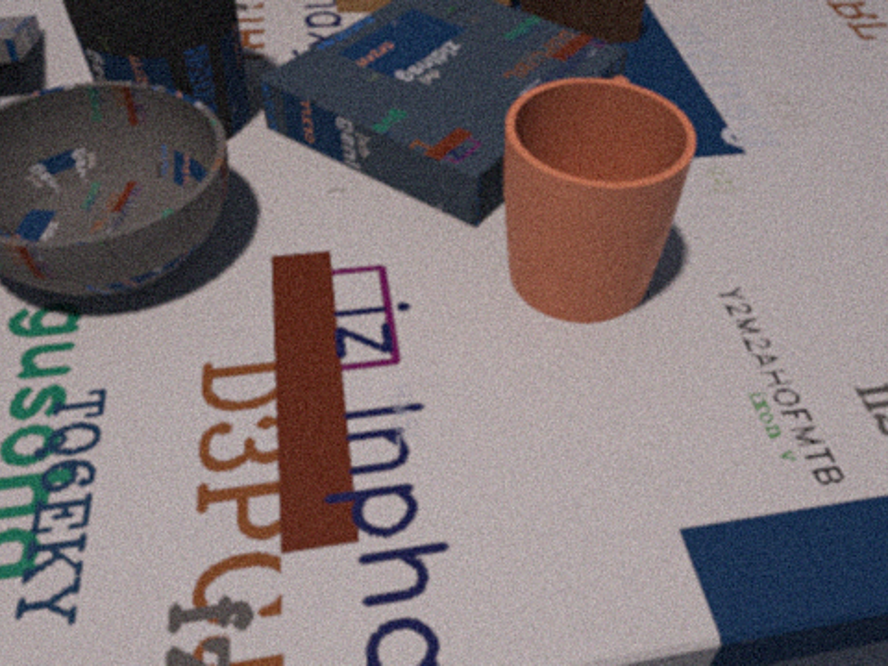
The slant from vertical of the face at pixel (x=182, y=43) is 2 degrees.
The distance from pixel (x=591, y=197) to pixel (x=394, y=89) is 157 mm.
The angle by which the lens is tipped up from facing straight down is 43 degrees.
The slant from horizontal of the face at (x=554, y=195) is 89 degrees.
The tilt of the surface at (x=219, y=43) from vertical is 3 degrees.
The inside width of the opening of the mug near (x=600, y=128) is 65 mm.
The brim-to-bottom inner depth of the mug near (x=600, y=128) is 67 mm.
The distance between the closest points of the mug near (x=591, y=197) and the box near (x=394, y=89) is 19 mm.
